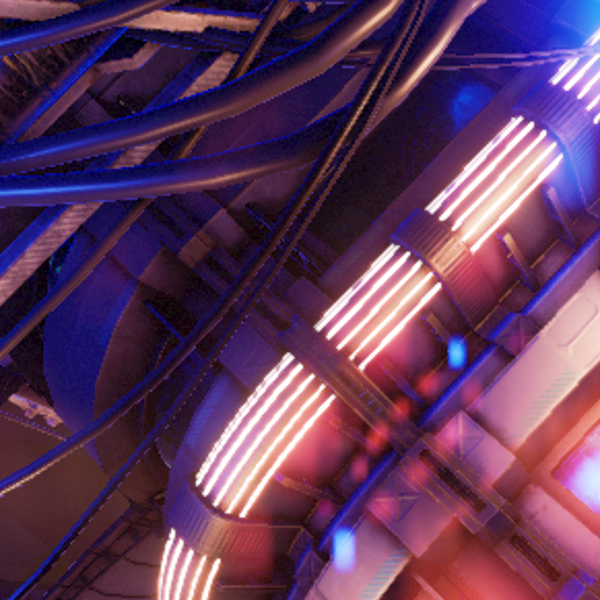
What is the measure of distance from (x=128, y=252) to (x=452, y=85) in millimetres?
4674

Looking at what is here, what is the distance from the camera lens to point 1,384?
1291 cm

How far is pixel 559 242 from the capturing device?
733 cm

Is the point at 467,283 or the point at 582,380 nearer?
the point at 582,380

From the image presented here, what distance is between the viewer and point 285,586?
730 cm

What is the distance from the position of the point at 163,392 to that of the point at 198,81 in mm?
4283

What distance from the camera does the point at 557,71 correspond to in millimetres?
7829

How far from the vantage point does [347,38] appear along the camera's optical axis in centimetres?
492

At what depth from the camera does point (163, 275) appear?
8465 millimetres

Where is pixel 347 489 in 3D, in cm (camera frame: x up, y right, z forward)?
(-208, 52, 701)

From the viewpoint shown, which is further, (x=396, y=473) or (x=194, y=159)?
(x=396, y=473)

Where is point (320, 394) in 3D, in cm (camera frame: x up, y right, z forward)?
(-97, 22, 659)

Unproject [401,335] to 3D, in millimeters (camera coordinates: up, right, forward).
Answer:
(-379, 1054, 6762)

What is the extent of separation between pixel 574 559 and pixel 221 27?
555 centimetres

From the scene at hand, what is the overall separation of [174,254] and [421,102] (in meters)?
3.83

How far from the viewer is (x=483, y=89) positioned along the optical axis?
9016 mm

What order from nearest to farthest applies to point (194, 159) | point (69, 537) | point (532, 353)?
point (69, 537) → point (194, 159) → point (532, 353)

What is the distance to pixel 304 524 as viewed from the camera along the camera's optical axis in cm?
720

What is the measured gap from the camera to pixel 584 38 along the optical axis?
7.79m

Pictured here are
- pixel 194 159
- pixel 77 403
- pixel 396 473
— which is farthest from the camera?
pixel 77 403

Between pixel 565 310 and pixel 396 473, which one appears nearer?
pixel 396 473

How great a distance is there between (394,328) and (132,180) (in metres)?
3.00

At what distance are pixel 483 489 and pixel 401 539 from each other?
2.94 feet
